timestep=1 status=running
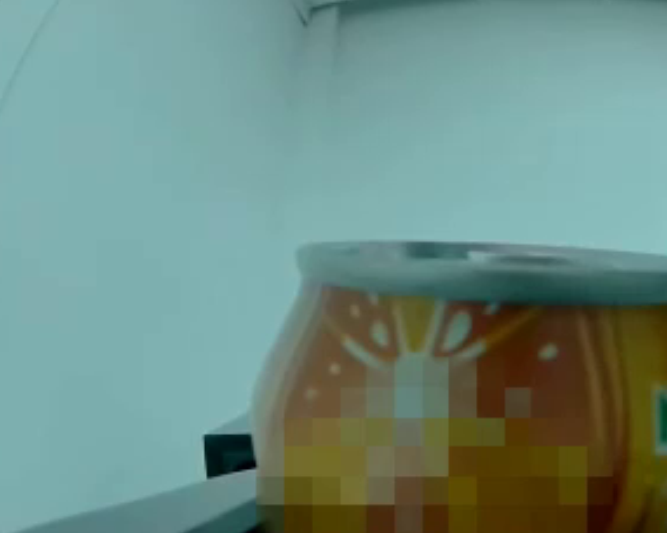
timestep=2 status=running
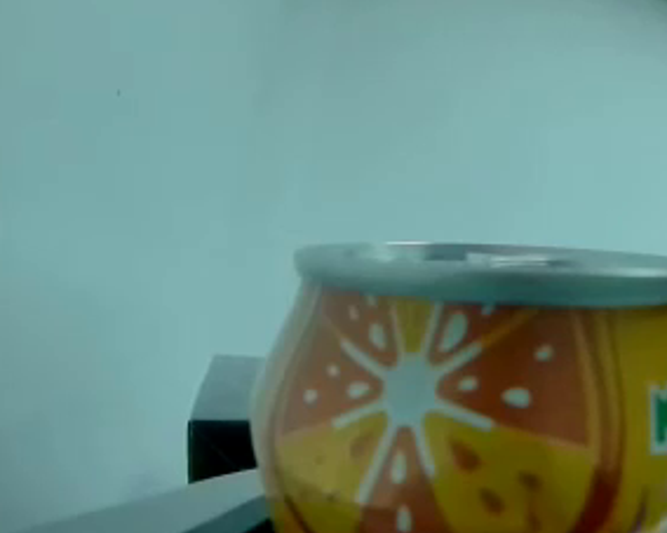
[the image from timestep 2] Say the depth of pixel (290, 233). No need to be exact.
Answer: The camera is separated from pixel (290, 233) by 970 mm.
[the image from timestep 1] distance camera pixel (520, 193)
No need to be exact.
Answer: Pixel (520, 193) sits 1092 mm from the camera.
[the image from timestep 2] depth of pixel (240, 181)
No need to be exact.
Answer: Pixel (240, 181) lies at roughly 981 mm from the camera.
